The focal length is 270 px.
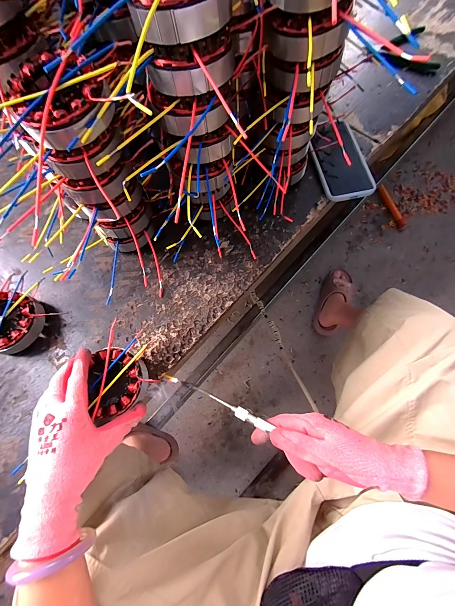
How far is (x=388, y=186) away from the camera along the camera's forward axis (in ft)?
3.481

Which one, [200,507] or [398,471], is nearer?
[398,471]

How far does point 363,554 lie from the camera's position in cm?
30.7

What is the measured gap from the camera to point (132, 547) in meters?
0.316

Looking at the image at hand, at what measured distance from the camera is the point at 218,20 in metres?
0.220

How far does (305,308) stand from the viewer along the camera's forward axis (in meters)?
0.953

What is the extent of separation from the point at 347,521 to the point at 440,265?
3.142 feet

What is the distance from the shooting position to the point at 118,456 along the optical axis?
455 mm

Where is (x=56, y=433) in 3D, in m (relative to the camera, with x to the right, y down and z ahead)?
(-0.172, 0.131, 0.270)

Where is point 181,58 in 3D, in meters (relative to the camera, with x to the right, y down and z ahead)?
(-0.041, -0.219, 0.236)

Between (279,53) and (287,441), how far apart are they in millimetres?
412

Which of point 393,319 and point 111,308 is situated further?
point 393,319

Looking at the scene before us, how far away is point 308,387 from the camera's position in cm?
88.0

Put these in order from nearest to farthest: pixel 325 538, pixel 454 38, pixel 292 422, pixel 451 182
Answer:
pixel 292 422 < pixel 325 538 < pixel 454 38 < pixel 451 182

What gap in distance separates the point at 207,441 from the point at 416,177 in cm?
128.3

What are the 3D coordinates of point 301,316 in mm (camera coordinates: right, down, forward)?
(262, 48, 943)

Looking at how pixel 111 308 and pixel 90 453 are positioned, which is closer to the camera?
pixel 90 453

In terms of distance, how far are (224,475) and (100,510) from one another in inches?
20.81

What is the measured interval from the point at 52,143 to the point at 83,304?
0.746 feet

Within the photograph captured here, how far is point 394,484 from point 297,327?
27.08 inches

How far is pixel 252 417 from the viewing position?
12.57 inches

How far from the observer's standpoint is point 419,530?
0.322 m

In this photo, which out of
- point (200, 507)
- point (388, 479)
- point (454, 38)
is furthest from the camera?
point (454, 38)
